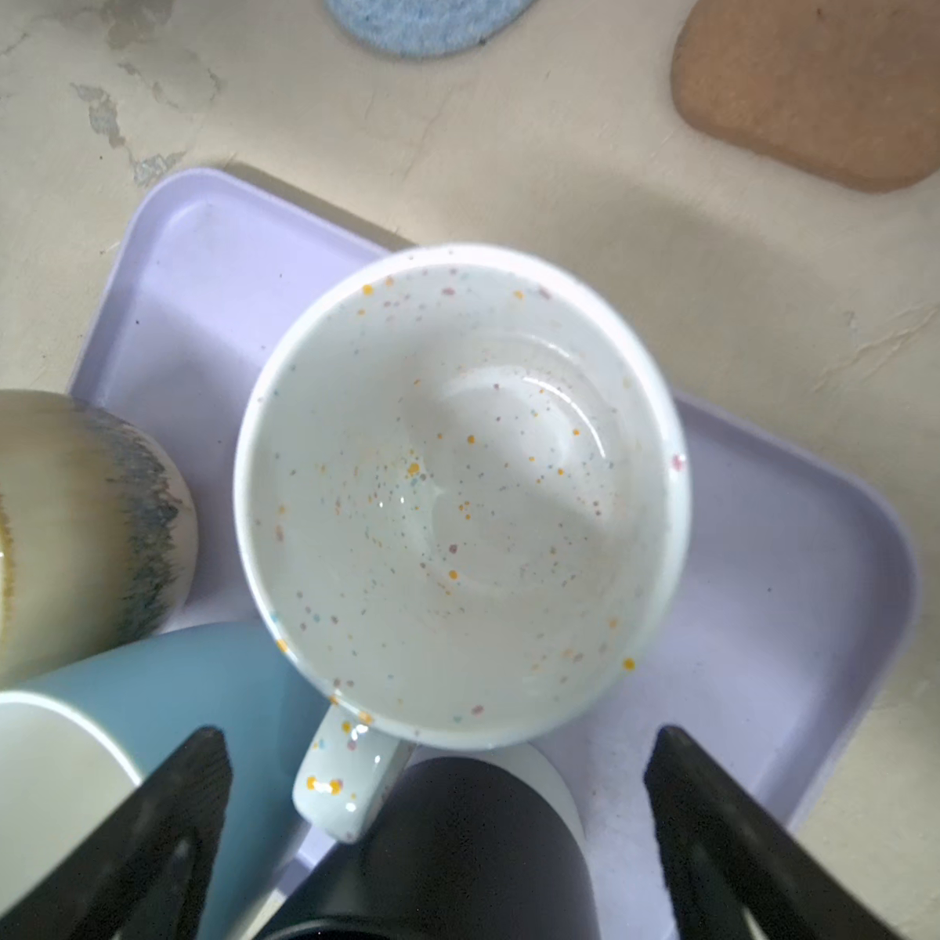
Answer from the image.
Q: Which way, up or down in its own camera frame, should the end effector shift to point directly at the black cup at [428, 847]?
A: down
